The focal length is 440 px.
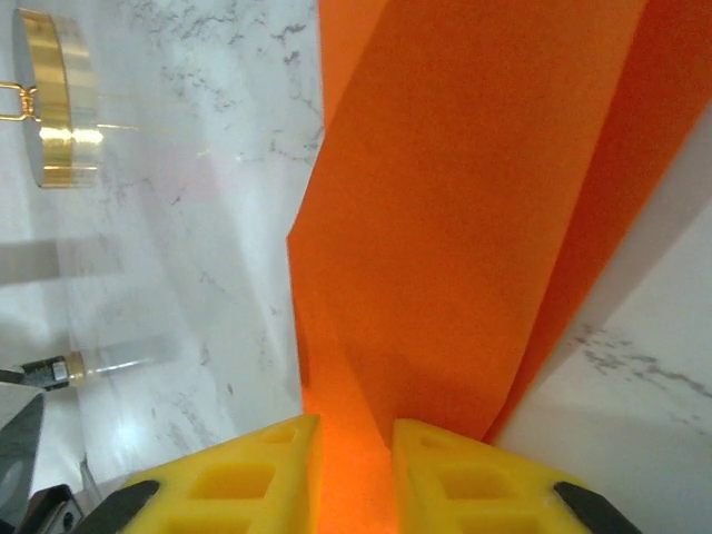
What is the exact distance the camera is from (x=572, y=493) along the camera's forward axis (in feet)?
0.20

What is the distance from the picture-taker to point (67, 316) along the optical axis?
0.54 meters

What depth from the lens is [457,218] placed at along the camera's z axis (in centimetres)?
7.9

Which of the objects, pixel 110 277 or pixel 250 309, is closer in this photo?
pixel 250 309

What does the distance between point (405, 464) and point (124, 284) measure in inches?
10.82

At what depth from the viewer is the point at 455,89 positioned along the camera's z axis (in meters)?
0.07

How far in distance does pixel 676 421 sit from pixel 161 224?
214mm

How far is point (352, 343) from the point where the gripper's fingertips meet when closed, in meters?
0.02

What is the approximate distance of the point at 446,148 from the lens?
78 millimetres

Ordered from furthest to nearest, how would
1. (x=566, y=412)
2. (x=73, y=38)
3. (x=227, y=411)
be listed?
(x=73, y=38), (x=227, y=411), (x=566, y=412)

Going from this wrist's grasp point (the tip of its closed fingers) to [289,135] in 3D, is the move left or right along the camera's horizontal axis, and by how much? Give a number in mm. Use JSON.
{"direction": "left", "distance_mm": 19}

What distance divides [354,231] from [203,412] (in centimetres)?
15.1

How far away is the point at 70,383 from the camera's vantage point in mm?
489

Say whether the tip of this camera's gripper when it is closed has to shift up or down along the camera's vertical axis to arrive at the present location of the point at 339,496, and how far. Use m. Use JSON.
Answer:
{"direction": "down", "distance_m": 0.023}

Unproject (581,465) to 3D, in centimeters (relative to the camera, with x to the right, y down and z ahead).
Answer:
(3.7, 3.2, 7.1)

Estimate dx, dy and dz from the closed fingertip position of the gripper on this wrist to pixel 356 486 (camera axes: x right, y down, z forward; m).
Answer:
(0.000, 0.019, 0.017)

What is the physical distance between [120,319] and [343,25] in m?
0.29

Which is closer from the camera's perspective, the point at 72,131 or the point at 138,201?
the point at 138,201

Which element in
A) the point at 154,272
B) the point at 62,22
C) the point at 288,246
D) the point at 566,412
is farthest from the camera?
the point at 62,22

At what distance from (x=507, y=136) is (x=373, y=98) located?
32 millimetres

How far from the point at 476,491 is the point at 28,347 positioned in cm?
69.3

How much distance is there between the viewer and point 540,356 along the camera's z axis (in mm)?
73

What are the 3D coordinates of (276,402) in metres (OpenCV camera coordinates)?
(-0.027, 0.045, 0.149)

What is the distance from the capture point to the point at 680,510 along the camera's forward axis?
61 millimetres

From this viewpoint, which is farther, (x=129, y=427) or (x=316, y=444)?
(x=129, y=427)

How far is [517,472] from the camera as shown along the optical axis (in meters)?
0.07

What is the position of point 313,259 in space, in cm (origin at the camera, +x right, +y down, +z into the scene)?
(-1.1, -0.3, 11.2)
